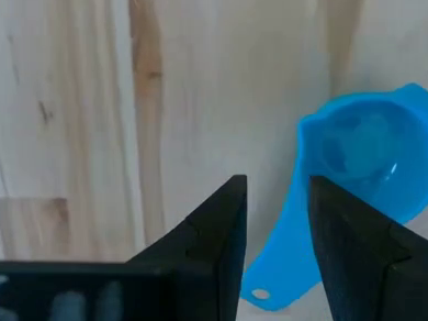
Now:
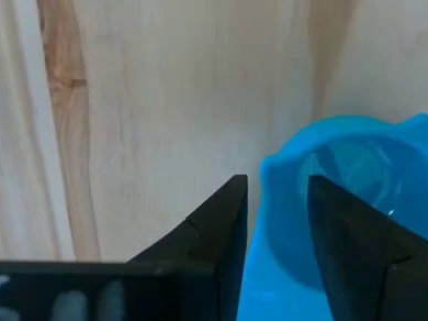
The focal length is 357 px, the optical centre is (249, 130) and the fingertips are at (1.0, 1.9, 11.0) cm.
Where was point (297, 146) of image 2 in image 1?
[324, 111]
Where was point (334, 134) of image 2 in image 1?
[348, 101]
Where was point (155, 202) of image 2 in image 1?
[209, 169]
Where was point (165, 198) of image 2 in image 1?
[217, 165]
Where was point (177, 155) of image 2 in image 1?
[227, 131]
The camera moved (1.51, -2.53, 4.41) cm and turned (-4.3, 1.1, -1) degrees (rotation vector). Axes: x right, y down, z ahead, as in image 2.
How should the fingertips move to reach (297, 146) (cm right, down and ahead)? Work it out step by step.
Match in image 1: (324, 111)
Lens distortion: small
Corrected for the turn = (324, 111) rotated by (4.3, -1.1, 1) degrees = (318, 85)
Disparity in y = 85 − 146 = -61 px
Pixels from centre = 85 − 130 = -45 px
Depth = (focal length × move down − pixels from centre × move ahead) / disparity = (357 × (-2.53) − (-45) × 4.41) / (-61) = (-903.21 − (-198.45)) / (-61) = -704.76 / (-61) = 11.6 cm
Right of the camera = (x − centre x) × depth / focal length = (297 − 249) × 11.6 / 357 = 1.6 cm
Down from the camera = (y − centre y) × depth / focal length = (146 − 130) × 11.6 / 357 = 0.5 cm
From the fingertips = (right, down, depth) − fingertips = (1.6, 0.5, 11.6) − (1.0, 1.9, 11.0) = (0.6, -1.4, 0.6) cm
Between the fingers? maybe
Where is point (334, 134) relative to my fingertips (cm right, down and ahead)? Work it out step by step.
Match in image 1: (348, 101)
Lens distortion: small
Corrected for the turn = (348, 101) rotated by (4.3, -1.1, 1) degrees = (342, 76)
Disparity in y = 76 − 134 = -58 px
Pixels from centre = 76 − 130 = -54 px
Depth = (focal length × move down − pixels from centre × move ahead) / disparity = (357 × (-2.53) − (-54) × 4.41) / (-58) = (-903.21 − (-238.14)) / (-58) = -665.07 / (-58) = 11.5 cm
Right of the camera = (x − centre x) × depth / focal length = (334 − 249) × 11.5 / 357 = 2.7 cm
Down from the camera = (y − centre y) × depth / focal length = (134 − 130) × 11.5 / 357 = 0.1 cm
From the fingertips = (right, down, depth) − fingertips = (2.7, 0.1, 11.5) − (1.0, 1.9, 11.0) = (1.7, -1.8, 0.5) cm
Between the fingers? maybe
